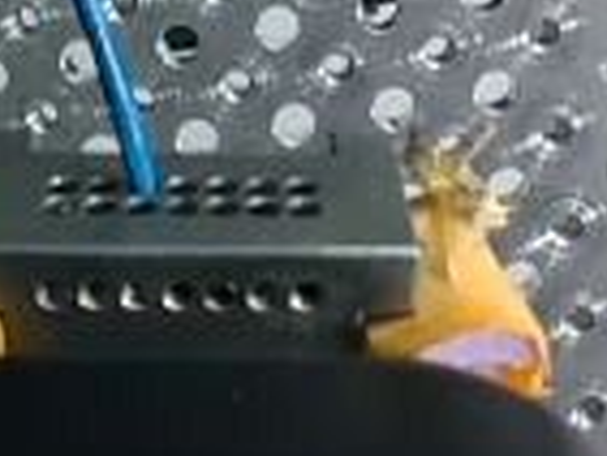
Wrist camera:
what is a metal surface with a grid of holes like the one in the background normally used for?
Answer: it's normally used for bolting or fixing things in place.
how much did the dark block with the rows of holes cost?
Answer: i can't tell its price from the photo.
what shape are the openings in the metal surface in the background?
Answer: round
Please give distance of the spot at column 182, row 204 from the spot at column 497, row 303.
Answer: Around 3.1 cm.
